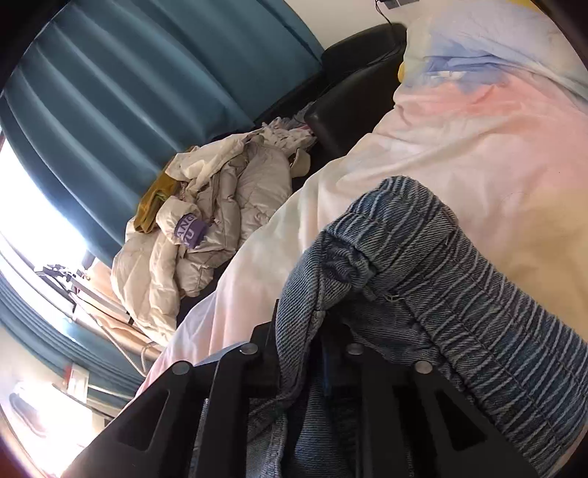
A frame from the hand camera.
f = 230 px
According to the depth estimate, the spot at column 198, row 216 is 23.7 inches from the camera.
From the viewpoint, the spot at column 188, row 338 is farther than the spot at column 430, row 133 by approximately 1.6 inches.
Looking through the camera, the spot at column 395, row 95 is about 12.4 inches away.
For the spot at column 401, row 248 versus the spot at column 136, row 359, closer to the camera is the spot at column 401, row 248.
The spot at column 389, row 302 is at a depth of 4.0 inches.
